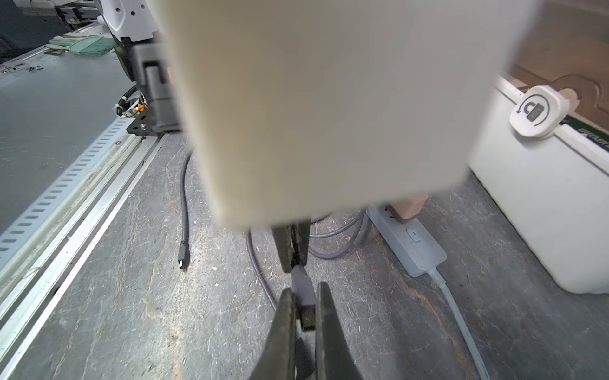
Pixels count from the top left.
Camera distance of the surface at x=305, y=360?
7.9 inches
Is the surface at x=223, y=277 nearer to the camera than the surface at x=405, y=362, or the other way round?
The surface at x=405, y=362
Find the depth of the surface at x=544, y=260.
10.4 inches
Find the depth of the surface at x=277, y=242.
4.3 inches
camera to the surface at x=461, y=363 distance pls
8.2 inches
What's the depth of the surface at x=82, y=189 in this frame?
13.0 inches
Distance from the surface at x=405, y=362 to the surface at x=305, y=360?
3.9 inches
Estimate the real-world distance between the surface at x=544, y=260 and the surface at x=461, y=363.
6.8 inches
